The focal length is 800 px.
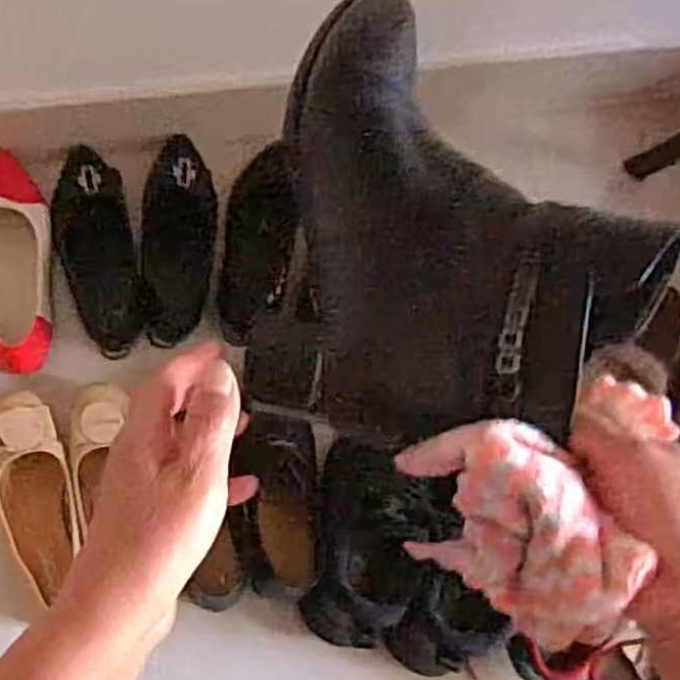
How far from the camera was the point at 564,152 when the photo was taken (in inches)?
42.29

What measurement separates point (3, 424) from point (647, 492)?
23.81 inches

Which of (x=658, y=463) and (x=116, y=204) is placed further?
(x=116, y=204)

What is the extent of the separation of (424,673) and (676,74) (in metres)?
0.723

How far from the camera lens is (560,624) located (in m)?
0.360

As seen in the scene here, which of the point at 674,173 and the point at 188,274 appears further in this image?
the point at 674,173

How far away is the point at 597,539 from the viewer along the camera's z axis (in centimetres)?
34.9

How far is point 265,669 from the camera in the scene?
2.589 feet

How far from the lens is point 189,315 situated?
865 mm

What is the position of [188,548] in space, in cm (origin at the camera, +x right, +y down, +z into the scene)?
(-6.1, 8.4, 30.9)

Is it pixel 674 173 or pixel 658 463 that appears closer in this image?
pixel 658 463

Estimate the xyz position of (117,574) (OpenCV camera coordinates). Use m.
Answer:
(-0.088, 0.092, 0.295)

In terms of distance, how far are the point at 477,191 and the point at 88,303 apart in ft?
1.708

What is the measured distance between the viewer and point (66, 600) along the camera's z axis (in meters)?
0.289

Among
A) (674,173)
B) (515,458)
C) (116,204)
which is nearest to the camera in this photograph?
(515,458)

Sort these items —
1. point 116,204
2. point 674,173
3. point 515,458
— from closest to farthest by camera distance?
point 515,458 < point 116,204 < point 674,173

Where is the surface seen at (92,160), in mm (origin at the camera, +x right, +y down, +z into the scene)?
(-271, -191, 865)

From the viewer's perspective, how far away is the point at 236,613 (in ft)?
2.600

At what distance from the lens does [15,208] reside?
32.40 inches

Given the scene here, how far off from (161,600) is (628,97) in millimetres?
917

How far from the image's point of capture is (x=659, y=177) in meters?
1.068

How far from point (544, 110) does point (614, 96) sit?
7.2 centimetres

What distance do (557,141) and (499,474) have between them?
80.6 centimetres
